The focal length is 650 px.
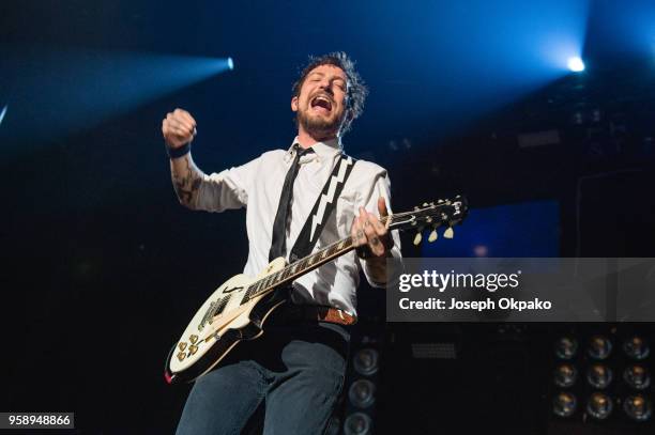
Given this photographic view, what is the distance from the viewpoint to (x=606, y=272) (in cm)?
505

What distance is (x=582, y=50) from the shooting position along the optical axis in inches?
213

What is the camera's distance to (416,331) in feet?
16.0

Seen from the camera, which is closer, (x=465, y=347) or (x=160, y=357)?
(x=465, y=347)

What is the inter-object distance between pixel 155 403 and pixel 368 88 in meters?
3.29

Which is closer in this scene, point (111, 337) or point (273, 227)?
point (273, 227)

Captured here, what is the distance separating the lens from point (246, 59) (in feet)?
18.9

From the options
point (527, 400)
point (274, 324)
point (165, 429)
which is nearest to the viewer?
point (274, 324)

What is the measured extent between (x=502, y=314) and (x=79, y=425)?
3404mm

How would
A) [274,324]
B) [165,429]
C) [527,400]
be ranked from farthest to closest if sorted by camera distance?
[165,429], [527,400], [274,324]

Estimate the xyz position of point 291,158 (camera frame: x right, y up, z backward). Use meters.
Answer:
(-0.16, 0.26, -2.91)

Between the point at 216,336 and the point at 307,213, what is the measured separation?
0.62 meters

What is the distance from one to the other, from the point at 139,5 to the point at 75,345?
290 cm

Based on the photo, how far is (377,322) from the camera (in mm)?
5074

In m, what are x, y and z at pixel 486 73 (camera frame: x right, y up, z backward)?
(1.38, 1.26, -5.68)

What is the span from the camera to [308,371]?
7.34 feet

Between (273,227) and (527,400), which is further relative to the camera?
(527,400)

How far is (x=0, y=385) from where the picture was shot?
210 inches

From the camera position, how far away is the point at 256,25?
5.55 meters

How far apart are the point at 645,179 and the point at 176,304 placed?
4386mm

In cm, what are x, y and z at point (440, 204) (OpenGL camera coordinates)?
(42, 5, -241)

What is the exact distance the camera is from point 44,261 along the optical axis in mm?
5879

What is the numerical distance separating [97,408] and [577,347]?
379 cm
